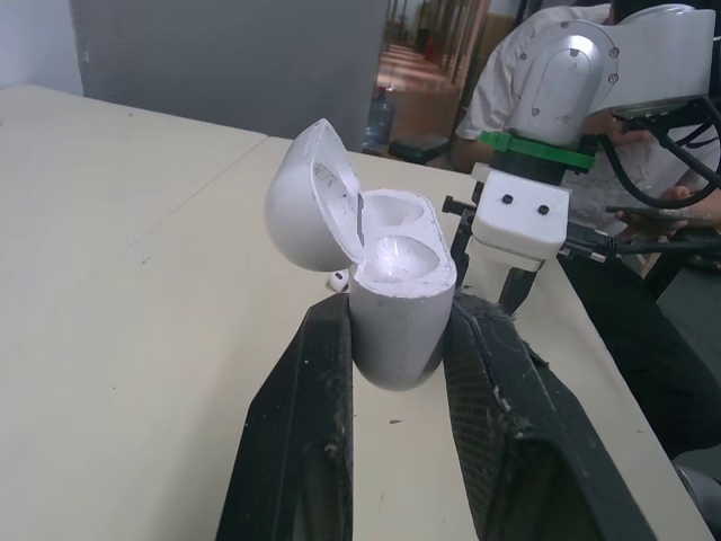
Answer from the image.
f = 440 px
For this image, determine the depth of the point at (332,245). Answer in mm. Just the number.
79

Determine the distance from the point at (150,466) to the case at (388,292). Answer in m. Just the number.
0.172

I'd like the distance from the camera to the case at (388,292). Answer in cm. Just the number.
7.6

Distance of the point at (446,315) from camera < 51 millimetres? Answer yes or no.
no

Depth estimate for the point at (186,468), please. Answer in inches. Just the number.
7.6

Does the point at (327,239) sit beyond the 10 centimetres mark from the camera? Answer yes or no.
no

